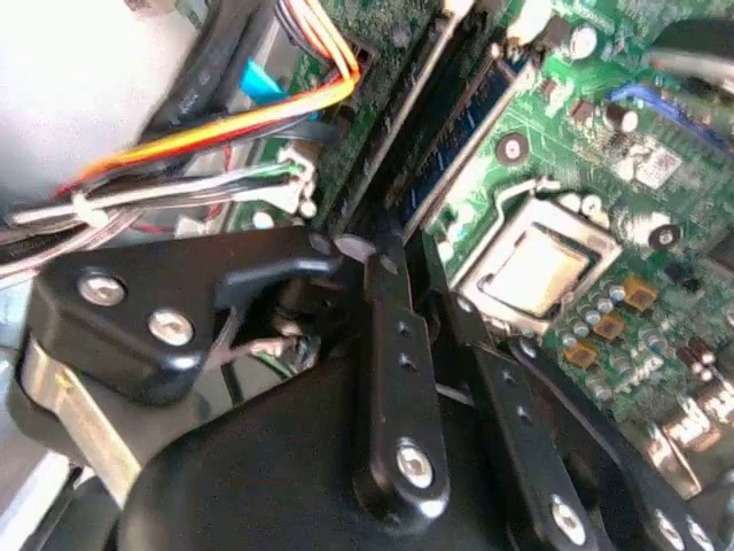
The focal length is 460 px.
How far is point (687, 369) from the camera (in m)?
0.217
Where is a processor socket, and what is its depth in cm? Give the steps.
Location: (548, 255)
Edge pixels: (493, 317), (581, 218)
Size in pixels = √((581 − 493)² + (317 − 218)²) = 132 px
Real size ≈ 5.4 cm
Distance = focal length × real size / size in pixels = 460 × 5.4 / 132 = 18.8 cm
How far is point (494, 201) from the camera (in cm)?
17.3
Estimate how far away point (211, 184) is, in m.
0.126
